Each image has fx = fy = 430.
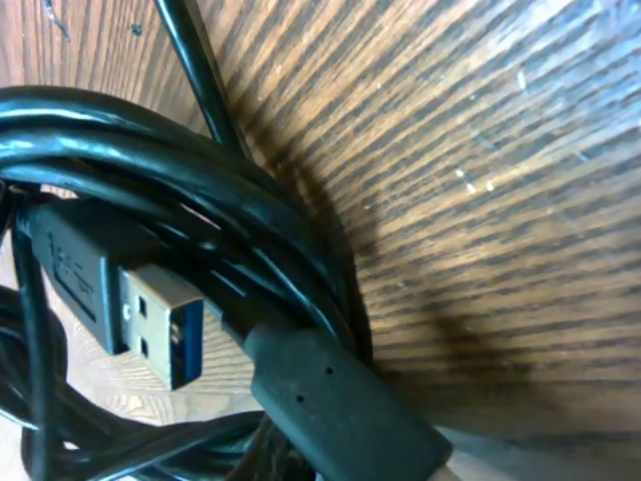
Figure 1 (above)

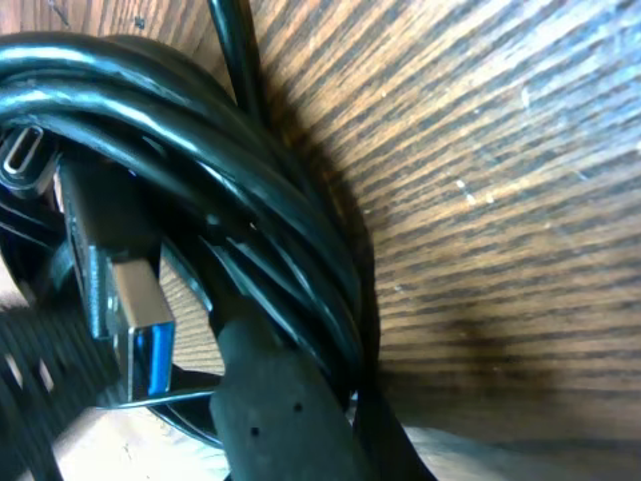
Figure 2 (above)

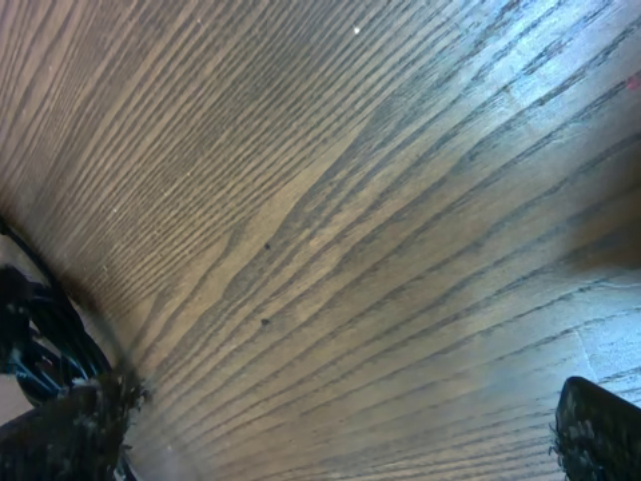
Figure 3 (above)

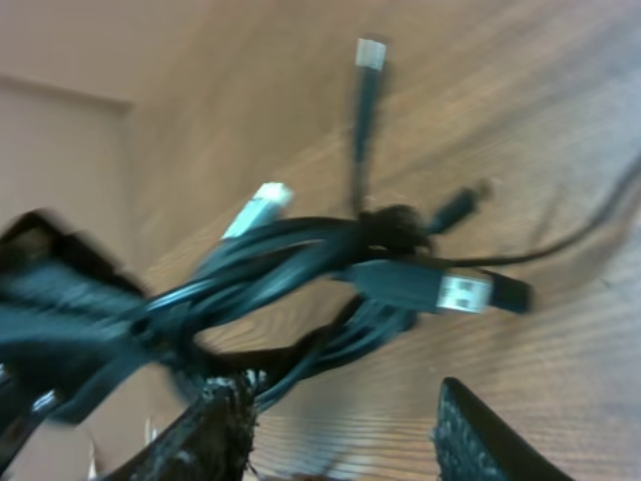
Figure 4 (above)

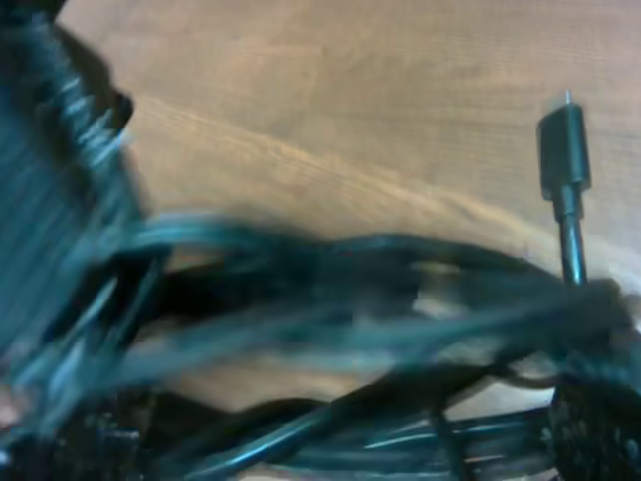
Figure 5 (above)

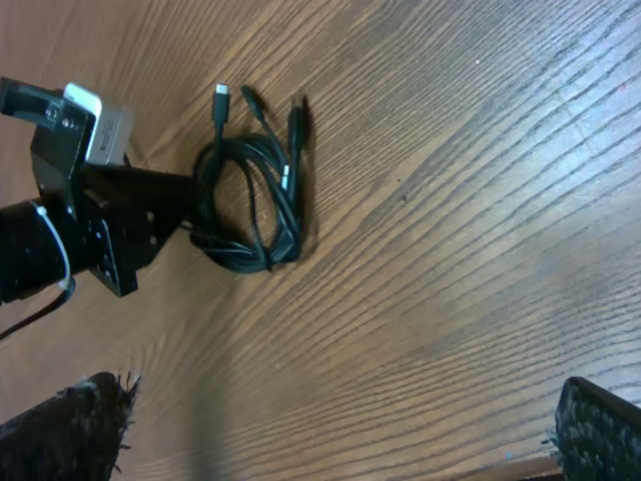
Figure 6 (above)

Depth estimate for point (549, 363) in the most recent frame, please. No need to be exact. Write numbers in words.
two hundred thirty-three millimetres
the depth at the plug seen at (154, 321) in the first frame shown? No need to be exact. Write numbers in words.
seventy-five millimetres
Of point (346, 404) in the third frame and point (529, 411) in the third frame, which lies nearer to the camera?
point (529, 411) in the third frame
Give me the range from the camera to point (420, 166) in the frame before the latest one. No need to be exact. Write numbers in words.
three hundred fifty-two millimetres
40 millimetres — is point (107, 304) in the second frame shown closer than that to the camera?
no
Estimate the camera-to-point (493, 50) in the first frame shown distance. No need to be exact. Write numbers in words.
forty-five millimetres
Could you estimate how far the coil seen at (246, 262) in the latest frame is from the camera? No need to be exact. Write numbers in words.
three hundred sixty-three millimetres
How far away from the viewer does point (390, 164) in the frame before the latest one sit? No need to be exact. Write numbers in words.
three hundred sixty-six millimetres
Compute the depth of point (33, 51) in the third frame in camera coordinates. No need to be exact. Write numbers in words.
two hundred sixteen millimetres
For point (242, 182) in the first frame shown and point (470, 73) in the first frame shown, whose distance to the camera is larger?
point (242, 182) in the first frame shown
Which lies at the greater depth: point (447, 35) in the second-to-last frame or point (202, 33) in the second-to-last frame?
point (202, 33) in the second-to-last frame
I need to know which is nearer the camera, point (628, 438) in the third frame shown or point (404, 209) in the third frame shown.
point (628, 438) in the third frame shown
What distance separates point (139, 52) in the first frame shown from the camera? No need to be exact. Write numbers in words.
one hundred millimetres
